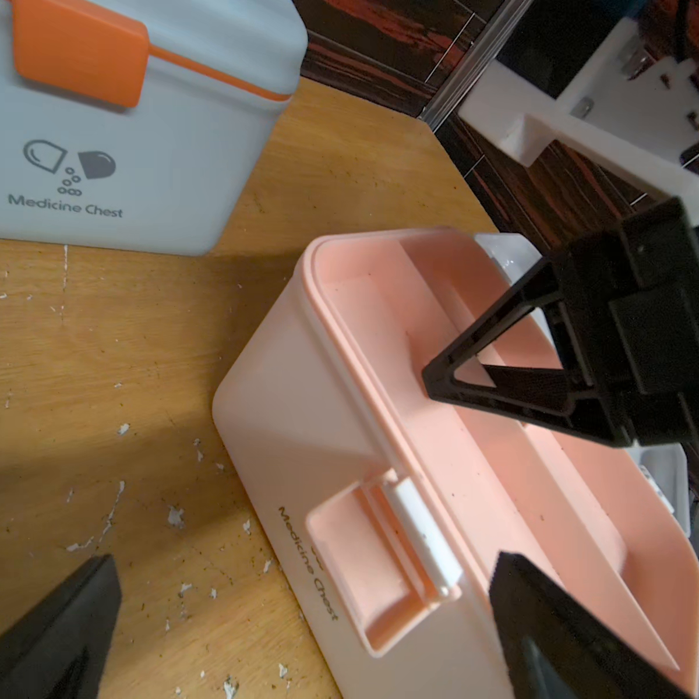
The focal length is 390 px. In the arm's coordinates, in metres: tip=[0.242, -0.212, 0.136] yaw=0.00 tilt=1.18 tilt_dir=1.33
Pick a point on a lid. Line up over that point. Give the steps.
Lid: pixel (84, 45)
Where the gripper would land: (160, 619)
Error right in the picture ≈ -0.098 m
Error up in the picture ≈ 0.163 m
Picture right, in the arm's axes = (cos(yaw), sin(yaw)) = (cos(0.00), sin(0.00)) = (1.000, 0.000)
Picture up, in the arm's axes = (-sin(yaw), cos(yaw)) = (0.000, 1.000)
Move = error right * picture right + error up * picture up = -0.098 * (1.000, 0.000) + 0.163 * (0.000, 1.000) = (-0.098, 0.163) m
New position = tip + move = (0.242, -0.212) + (-0.098, 0.163) = (0.144, -0.049) m
Length of the move = sqrt((-0.098)^2 + 0.163^2) = 0.190 m
Lined up before the move (within 0.02 m)? 0.190 >= 0.02, so no
